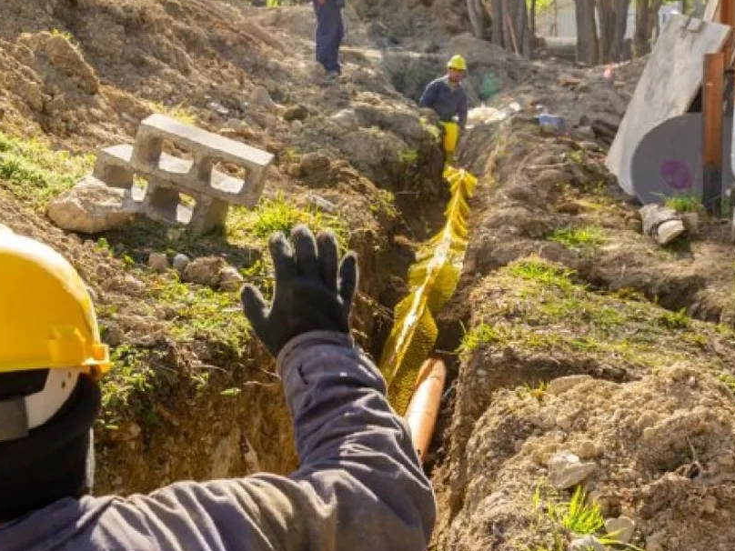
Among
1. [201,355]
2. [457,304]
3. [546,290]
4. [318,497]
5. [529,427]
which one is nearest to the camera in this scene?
[318,497]

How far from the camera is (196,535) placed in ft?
5.21

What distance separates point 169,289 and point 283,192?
9.51ft

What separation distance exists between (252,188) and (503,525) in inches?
153

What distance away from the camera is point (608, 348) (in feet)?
19.4

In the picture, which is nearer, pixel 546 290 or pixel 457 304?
pixel 546 290

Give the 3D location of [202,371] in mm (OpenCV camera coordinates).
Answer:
(-782, 455, 5529)

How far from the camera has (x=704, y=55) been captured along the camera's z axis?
1016 centimetres

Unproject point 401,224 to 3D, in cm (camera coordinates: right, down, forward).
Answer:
(31, -47, 1075)

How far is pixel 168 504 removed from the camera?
5.35 feet

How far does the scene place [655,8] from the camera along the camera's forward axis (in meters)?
33.2

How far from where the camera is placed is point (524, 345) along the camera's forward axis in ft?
19.4

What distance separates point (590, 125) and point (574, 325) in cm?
941

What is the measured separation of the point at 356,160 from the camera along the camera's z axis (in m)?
11.0

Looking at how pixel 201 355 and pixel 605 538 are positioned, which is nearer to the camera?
pixel 605 538

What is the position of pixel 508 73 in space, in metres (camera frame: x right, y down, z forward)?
(2.62, -3.78, 21.98)

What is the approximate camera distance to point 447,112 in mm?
14877

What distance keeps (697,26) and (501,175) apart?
8.06ft

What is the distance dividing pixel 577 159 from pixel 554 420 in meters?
7.53

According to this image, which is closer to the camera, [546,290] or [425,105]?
[546,290]

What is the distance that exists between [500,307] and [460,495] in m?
1.66

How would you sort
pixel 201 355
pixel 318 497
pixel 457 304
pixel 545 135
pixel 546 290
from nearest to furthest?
1. pixel 318 497
2. pixel 201 355
3. pixel 546 290
4. pixel 457 304
5. pixel 545 135

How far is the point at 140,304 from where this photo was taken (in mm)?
5940
